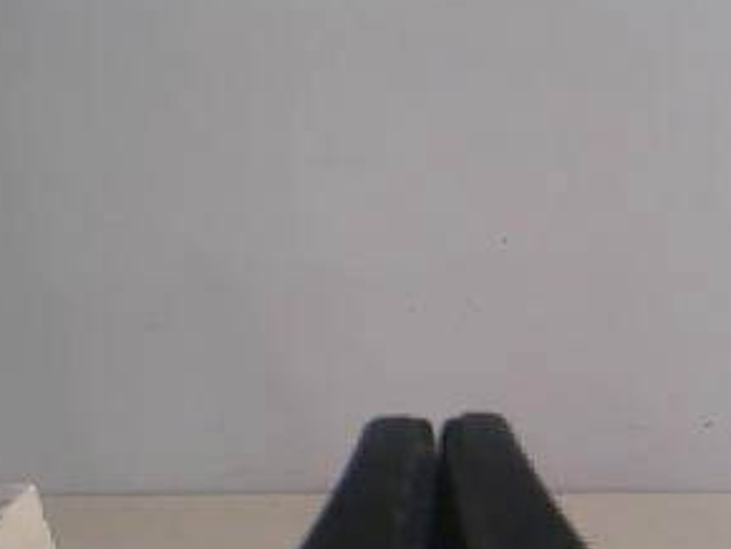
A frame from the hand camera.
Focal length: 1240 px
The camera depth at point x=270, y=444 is 795 mm.
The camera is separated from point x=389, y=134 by 666 mm.
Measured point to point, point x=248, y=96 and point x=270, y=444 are 232 mm apart.
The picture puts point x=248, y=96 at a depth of 684 mm.
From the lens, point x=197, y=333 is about 773 mm away.
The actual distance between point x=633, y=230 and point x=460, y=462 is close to 556 mm.
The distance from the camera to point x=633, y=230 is 644 mm.
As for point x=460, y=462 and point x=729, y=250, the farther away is point x=729, y=250.
